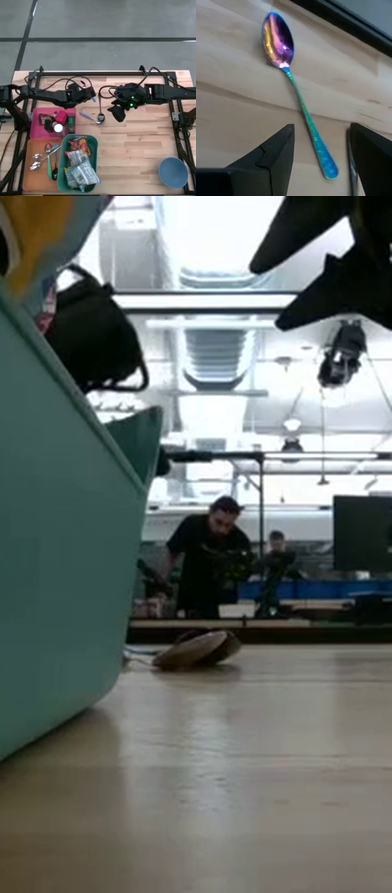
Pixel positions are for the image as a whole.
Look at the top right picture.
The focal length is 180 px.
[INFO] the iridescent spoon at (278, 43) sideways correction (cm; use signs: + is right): -4
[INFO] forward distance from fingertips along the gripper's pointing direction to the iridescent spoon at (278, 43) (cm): 9
